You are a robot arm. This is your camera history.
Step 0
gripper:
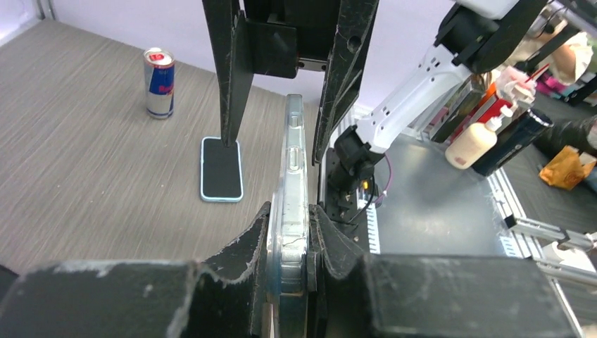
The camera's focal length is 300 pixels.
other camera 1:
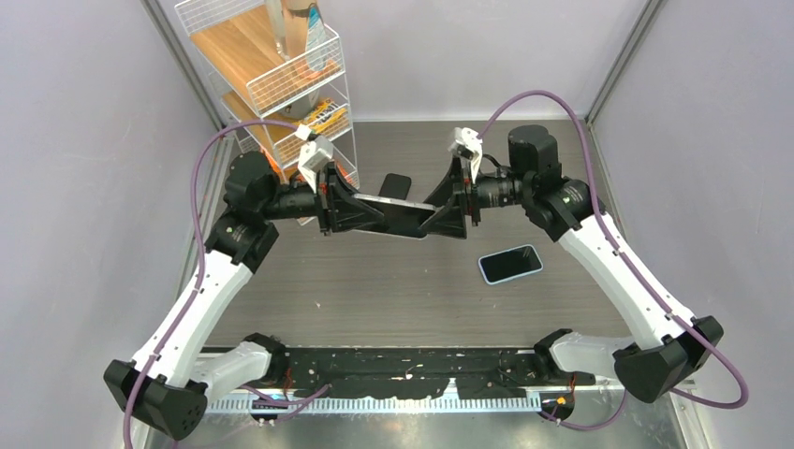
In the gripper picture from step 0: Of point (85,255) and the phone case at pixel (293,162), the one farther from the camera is point (85,255).
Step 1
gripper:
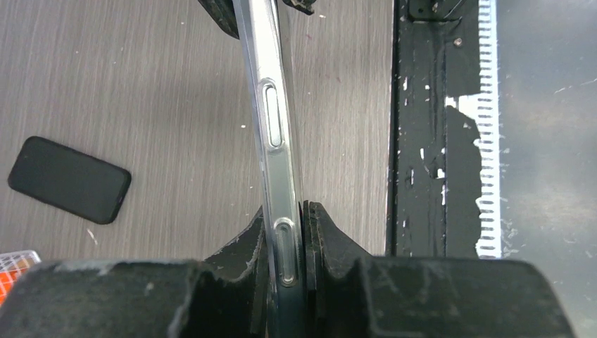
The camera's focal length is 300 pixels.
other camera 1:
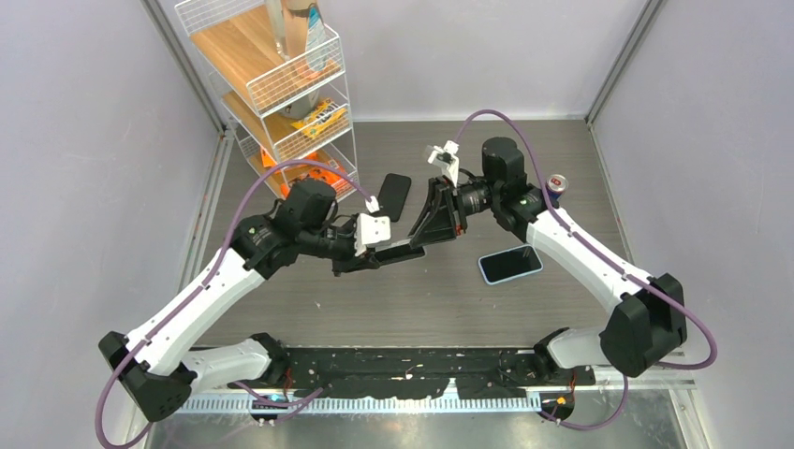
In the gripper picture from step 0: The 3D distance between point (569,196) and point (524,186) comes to 49.5 cm.
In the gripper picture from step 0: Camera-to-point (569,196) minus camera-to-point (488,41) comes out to 207.8 cm.
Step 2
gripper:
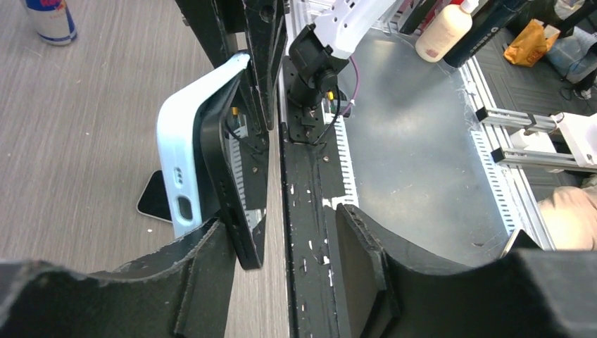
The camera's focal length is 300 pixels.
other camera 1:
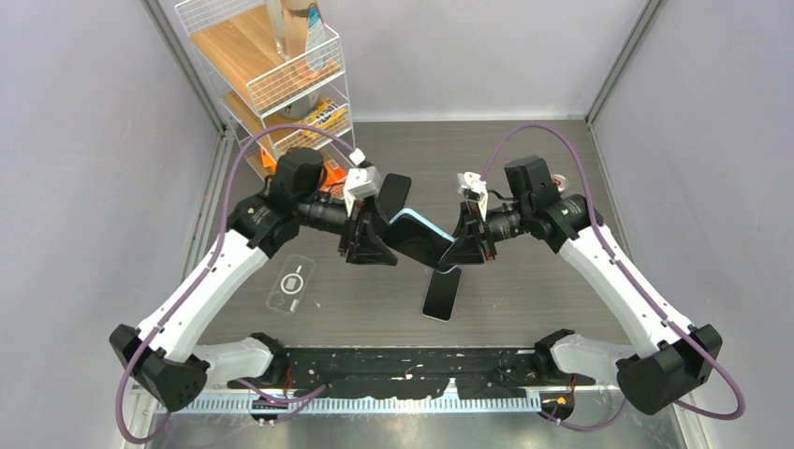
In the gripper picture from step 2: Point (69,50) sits 48.6 cm from the camera.
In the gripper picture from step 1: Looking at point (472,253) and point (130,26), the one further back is point (130,26).
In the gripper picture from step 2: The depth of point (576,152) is 75.9 cm.
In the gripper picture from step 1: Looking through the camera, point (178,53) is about 41.7 cm away.
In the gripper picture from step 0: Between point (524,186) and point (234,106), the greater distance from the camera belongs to point (524,186).
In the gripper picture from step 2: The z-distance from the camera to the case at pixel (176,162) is 10.2 cm.
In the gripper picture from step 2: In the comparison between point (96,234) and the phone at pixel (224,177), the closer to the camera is the phone at pixel (224,177).
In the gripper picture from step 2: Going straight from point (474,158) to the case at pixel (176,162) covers 72.4 cm.
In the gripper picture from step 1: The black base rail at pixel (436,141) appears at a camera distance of 38.9 cm.
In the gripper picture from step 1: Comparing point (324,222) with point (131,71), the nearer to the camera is point (324,222).
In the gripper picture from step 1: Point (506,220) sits 37.1 cm from the camera.
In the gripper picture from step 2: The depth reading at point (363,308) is 8.9 cm.
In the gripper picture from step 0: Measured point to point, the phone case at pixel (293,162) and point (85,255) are 44.9 cm apart.
